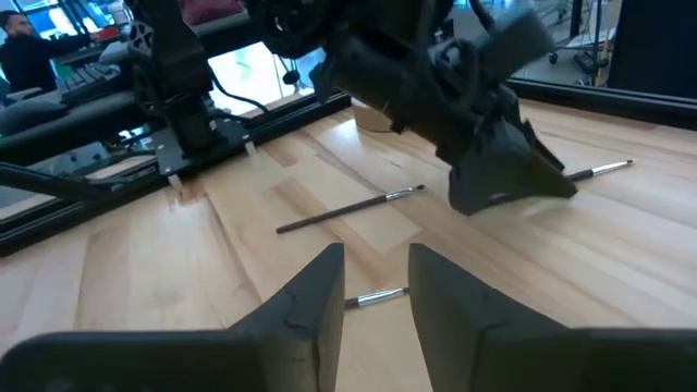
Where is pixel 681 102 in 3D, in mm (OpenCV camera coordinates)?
(310, -88, 325)

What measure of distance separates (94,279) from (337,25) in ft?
1.043

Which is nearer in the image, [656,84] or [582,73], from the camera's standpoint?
[656,84]

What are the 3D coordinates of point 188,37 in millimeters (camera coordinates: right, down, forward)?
(-179, -184, 403)

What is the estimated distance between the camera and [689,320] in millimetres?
181

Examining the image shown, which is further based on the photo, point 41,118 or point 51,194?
point 41,118

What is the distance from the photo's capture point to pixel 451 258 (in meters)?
0.253

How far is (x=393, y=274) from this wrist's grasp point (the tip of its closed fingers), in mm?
150

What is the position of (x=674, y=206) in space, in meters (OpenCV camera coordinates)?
(0.230, 0.006, 0.245)

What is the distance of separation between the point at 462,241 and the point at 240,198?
0.808ft

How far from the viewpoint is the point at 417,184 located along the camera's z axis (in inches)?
13.34

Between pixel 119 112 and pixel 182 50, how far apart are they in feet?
1.333

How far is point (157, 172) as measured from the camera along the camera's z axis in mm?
463

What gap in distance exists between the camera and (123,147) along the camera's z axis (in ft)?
2.113

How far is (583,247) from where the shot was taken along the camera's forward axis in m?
0.234

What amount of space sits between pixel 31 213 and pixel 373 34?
0.486m

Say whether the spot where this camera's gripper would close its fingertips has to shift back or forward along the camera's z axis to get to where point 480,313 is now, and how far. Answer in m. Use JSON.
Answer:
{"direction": "back", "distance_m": 0.044}

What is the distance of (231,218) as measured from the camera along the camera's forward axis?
0.368m

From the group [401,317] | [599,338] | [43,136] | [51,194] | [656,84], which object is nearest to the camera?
[599,338]

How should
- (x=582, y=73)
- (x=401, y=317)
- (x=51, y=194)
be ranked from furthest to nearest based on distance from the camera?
1. (x=582, y=73)
2. (x=51, y=194)
3. (x=401, y=317)

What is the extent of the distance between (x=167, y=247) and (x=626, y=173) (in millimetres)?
415

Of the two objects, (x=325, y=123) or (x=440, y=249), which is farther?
(x=325, y=123)

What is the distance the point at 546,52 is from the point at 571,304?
6.11 inches

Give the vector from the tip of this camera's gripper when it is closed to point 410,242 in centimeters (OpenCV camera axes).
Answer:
(4.0, 1.6, 16.8)

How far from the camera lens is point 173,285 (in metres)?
0.299

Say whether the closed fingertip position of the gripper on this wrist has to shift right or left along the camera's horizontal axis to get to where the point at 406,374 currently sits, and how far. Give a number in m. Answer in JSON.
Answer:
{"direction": "right", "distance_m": 0.023}

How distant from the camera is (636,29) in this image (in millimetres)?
1773
